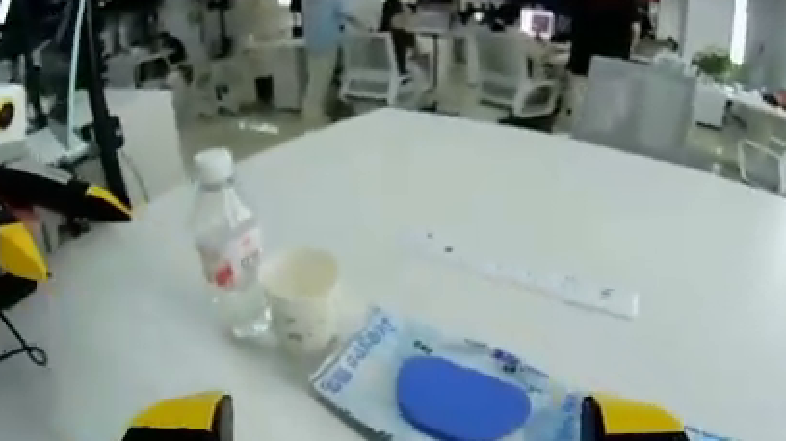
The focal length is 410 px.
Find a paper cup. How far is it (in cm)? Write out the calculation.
Location: (301, 278)
Edges: (299, 249), (299, 353)
Size in the image = 353 − 249 = 104 px
Actual size ≈ 9.1 cm
Distance = focal length × actual size / size in the image = 410 × 9.1 / 104 = 35.9 cm
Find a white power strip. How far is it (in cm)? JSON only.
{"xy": [578, 291], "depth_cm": 41.8}
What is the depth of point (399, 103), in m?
3.012
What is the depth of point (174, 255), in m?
0.490
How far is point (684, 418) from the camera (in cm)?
25.1
